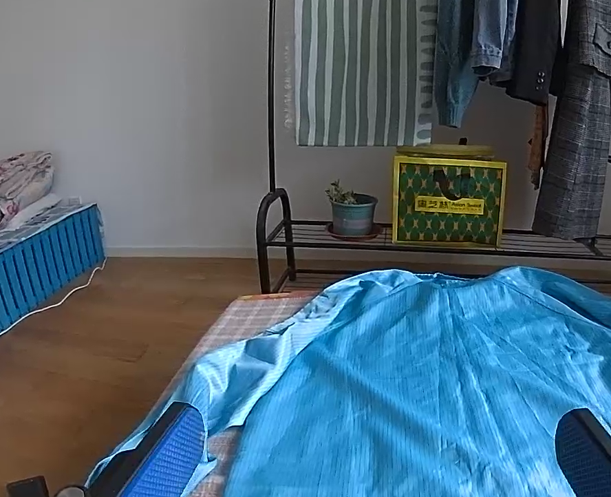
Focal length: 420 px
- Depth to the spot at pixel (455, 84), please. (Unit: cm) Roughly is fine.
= 96
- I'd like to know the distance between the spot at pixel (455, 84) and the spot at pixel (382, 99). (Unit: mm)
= 304
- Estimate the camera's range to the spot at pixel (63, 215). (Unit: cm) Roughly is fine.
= 179
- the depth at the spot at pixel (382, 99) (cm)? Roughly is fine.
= 123
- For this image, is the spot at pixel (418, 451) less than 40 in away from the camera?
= Yes.
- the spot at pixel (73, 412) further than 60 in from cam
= No.
